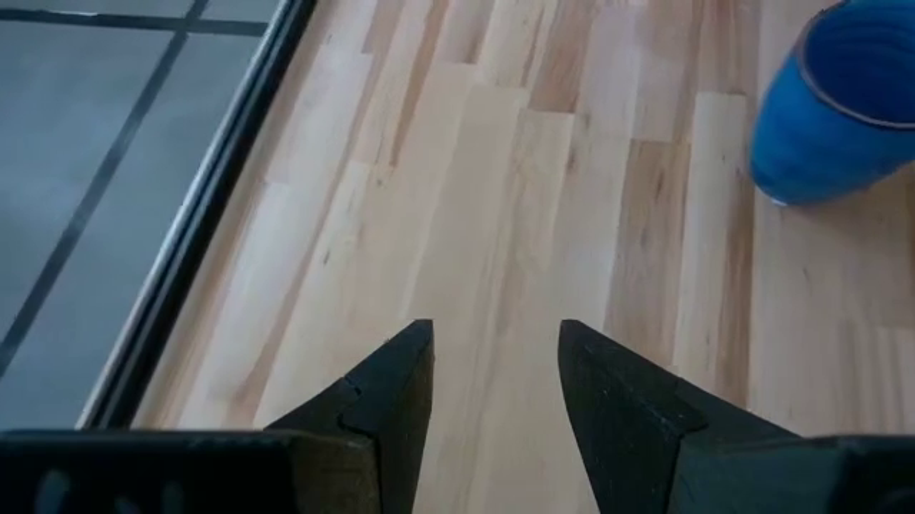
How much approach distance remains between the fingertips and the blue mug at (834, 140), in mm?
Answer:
150 millimetres
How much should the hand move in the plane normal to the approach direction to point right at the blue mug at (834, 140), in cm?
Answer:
18.4 centimetres to the right, 3.3 centimetres up
